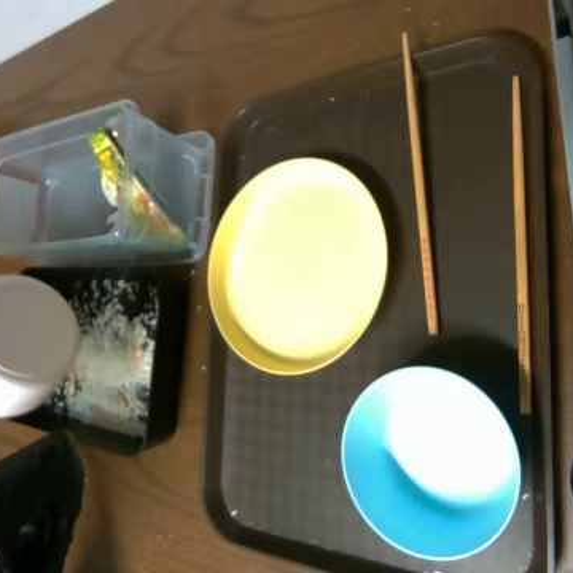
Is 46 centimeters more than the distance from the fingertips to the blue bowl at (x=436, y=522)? Yes.
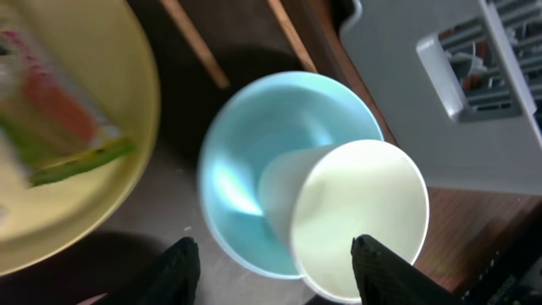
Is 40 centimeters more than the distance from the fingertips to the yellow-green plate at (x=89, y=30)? Yes.
